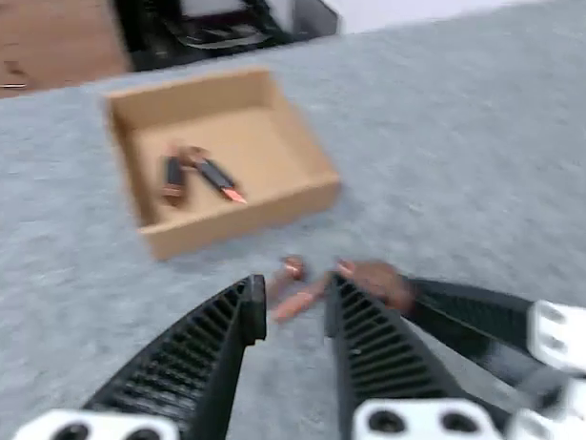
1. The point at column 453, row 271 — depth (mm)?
338
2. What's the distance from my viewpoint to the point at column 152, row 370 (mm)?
90
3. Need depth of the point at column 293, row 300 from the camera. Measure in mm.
318
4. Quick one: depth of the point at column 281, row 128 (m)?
0.427
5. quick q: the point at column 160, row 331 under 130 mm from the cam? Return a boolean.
False
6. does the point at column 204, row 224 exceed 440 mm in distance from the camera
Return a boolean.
False
